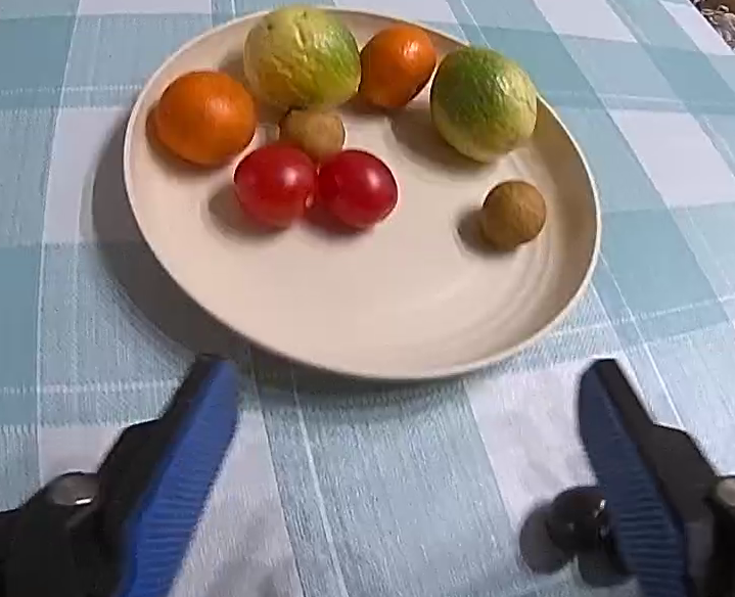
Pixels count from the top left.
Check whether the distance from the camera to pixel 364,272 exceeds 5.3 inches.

Yep

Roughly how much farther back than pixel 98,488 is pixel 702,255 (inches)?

I'd say 10.0 inches.

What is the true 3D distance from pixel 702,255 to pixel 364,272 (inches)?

It comes to 8.1 inches.

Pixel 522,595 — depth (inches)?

About 8.4 inches from the camera.

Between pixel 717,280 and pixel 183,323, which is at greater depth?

Pixel 717,280 is the more distant one.

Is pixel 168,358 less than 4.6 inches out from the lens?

Nope

